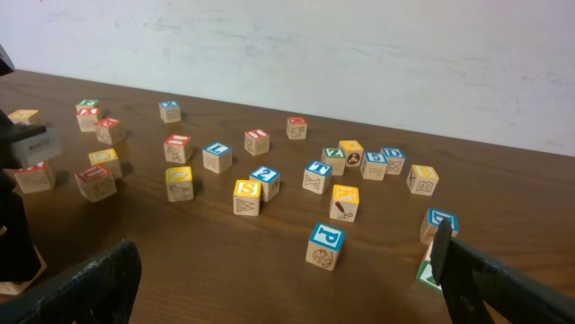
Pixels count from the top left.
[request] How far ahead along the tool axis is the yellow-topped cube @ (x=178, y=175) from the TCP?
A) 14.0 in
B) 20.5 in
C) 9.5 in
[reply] C)
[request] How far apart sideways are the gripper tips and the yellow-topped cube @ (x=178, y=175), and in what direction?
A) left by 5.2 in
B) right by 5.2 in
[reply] A)
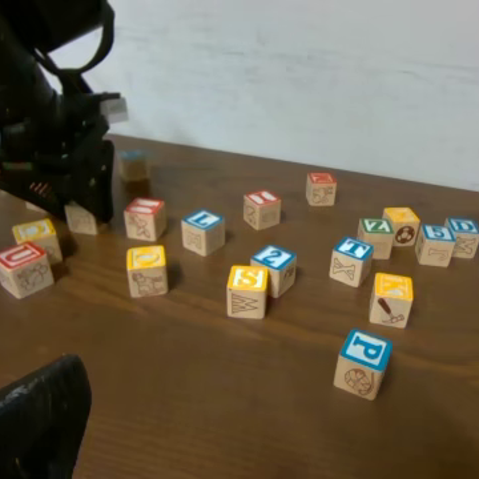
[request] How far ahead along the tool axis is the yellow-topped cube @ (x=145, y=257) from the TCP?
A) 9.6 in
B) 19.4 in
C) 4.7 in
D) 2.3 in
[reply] A)
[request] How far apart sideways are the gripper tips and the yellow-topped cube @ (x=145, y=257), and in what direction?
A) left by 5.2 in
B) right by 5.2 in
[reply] A)
